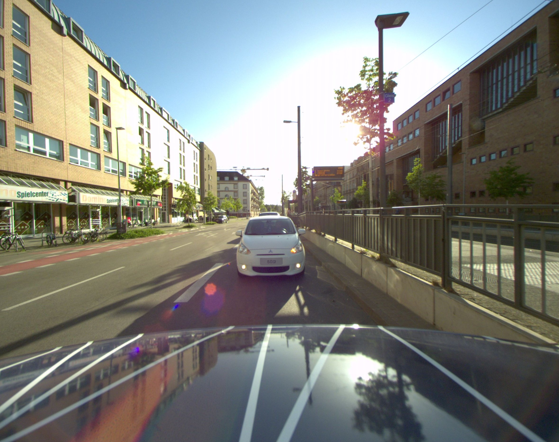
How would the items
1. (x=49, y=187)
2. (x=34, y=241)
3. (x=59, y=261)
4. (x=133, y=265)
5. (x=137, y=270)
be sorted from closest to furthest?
(x=137, y=270)
(x=133, y=265)
(x=59, y=261)
(x=34, y=241)
(x=49, y=187)

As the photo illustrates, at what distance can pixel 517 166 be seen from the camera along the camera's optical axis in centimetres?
2266

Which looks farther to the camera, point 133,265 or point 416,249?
point 133,265

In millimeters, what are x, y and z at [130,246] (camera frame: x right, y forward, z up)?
(-9108, 12696, -1525)

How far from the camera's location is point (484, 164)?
92.5 ft

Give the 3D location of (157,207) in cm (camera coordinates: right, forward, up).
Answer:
(-1829, 3124, 203)

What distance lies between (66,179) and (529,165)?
44.6m

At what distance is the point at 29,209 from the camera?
15.5m

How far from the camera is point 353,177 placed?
71647 millimetres

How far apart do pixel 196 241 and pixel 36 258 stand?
7177 mm

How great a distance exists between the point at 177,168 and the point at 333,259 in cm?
3989

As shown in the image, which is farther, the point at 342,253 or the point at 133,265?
the point at 133,265

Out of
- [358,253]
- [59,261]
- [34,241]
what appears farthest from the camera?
[34,241]

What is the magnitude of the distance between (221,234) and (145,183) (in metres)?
9.97

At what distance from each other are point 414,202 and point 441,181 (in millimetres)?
9858

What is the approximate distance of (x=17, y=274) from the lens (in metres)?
6.65

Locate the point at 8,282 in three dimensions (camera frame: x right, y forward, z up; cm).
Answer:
(-771, 581, -173)

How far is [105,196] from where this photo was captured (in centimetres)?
2115

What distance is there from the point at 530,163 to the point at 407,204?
22.1 m

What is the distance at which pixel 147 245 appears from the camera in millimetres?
12560

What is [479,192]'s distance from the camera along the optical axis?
95.1 ft

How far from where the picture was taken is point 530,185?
77.0ft

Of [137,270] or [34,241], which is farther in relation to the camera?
[34,241]
